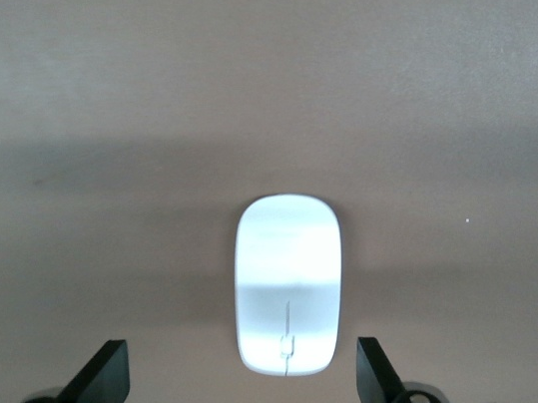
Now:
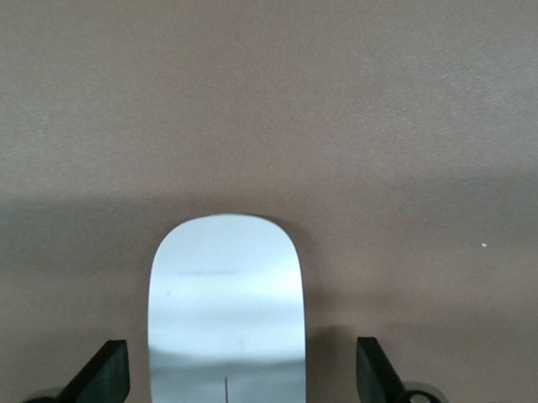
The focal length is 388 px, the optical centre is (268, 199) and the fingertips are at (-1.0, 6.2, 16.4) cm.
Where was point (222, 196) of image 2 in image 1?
[286, 177]
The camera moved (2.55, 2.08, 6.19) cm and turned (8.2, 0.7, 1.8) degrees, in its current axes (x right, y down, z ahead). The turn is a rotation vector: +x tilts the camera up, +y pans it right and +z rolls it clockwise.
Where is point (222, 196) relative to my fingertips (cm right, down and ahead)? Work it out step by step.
In image 1: (286, 177)
Lens distortion: small
Corrected for the turn = (286, 177) rotated by (-8.2, -0.7, -1.8) degrees = (281, 232)
Shift in x = 281 - 222 = 59 px
Pixels from centre = 281 - 268 = 13 px
Depth = (focal length * move right - pixels from centre * move ahead) / shift = (388 * 2.55 - 13 * 6.19) / 59 = (989.4 - 80.47) / 59 = 908.93 / 59 = 15.4 cm
Right of the camera = (x - centre x) * depth / focal length = (222 - 268) * 15.4 / 388 = -1.8 cm
Down from the camera = (y - centre y) * depth / focal length = (196 - 199) * 15.4 / 388 = -0.1 cm
Offset = (right, down, depth) - fingertips = (-1.8, -0.1, 15.4) - (-1.0, 6.2, 16.4) = (-0.8, -6.3, -1.0) cm
Between the fingers? no
